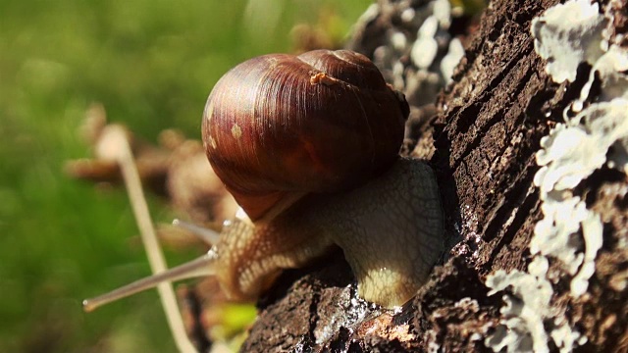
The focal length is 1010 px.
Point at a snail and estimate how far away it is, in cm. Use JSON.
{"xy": [313, 179], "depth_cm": 17.6}
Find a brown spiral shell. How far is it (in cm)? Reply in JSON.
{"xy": [300, 126], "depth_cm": 17.0}
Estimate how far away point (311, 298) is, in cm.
18.0
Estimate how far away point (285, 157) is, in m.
0.172
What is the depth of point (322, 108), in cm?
17.0
